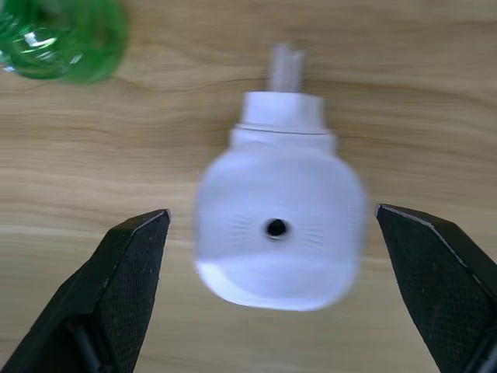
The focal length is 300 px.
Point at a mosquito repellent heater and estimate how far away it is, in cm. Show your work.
Position in the image: (279, 225)
Edge pixels: (205, 171), (359, 183)
Size in pixels = √((359 - 205)² + (183 - 171)²) = 154 px
Physical size ≈ 5.1 cm
Depth = focal length × physical size / size in pixels = 300 × 5.1 / 154 = 9.9 cm
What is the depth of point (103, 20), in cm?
12.1
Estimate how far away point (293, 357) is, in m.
0.164
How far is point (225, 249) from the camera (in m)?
0.099
